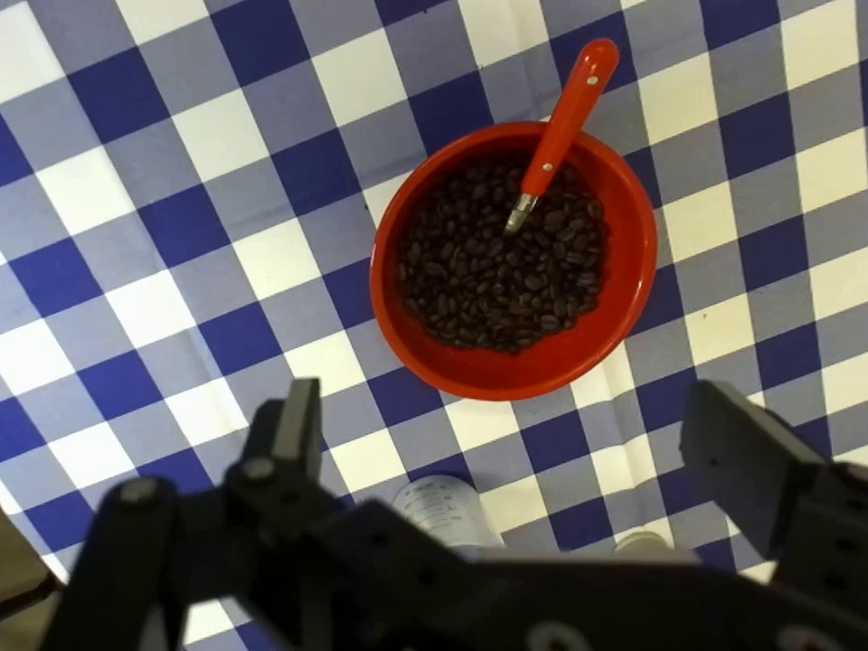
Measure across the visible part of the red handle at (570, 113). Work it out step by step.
True size ~ 8.7 cm
Edges: (530, 194), (608, 39)
Size in the image = sqrt((608 - 530)**2 + (194 - 39)**2) = 174 px
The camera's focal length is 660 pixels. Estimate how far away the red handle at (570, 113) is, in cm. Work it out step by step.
Distance = focal length * true size / size in the image = 660 * 8.7 / 174 = 33.0 cm
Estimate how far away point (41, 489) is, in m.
0.479
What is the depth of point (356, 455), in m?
0.490
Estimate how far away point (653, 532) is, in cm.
54.3
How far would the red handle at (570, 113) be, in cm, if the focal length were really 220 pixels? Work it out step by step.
Distance = focal length * true size / size in the image = 220 * 8.7 / 174 = 11.0 cm
